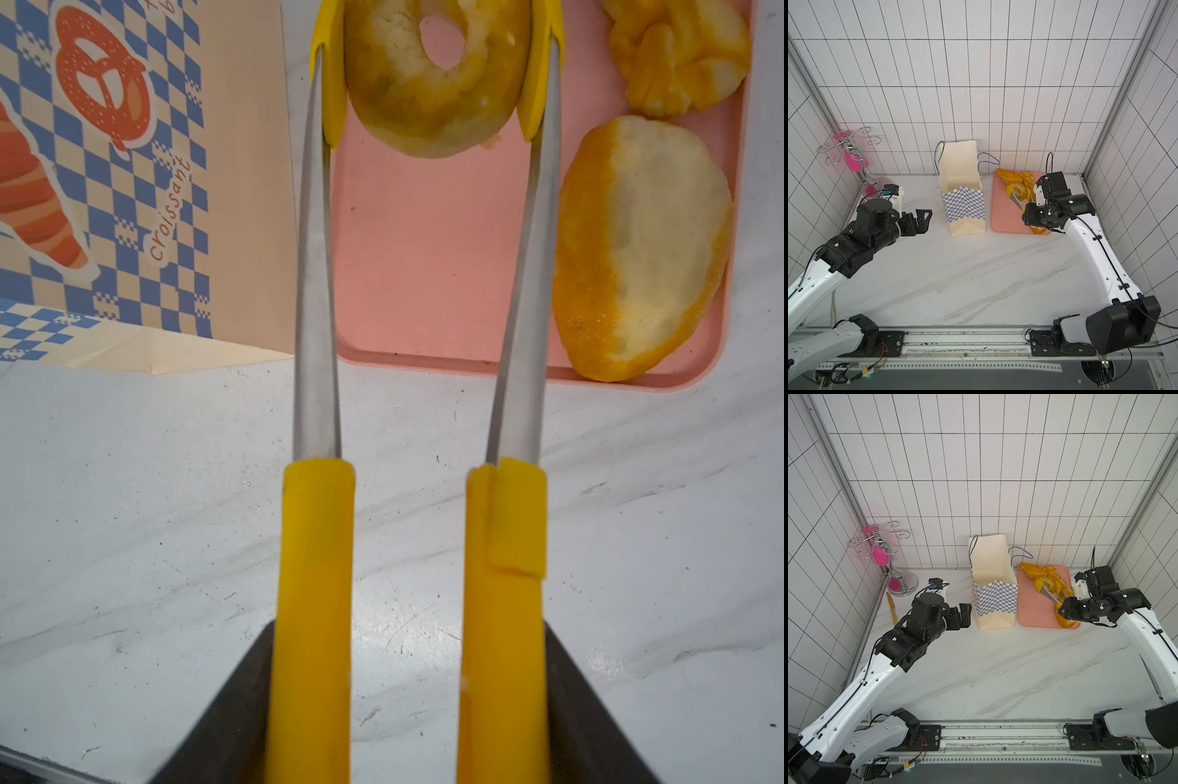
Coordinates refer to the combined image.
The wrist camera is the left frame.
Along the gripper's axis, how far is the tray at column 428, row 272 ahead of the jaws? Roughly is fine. approx. 26 centimeters
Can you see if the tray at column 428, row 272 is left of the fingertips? no
